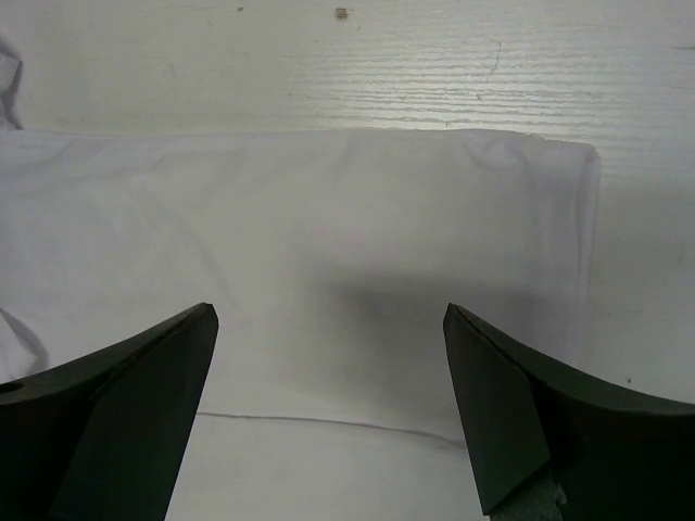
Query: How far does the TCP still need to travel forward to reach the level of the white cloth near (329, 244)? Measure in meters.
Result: ~0.072 m.
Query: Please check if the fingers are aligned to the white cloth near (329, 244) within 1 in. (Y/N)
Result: N.
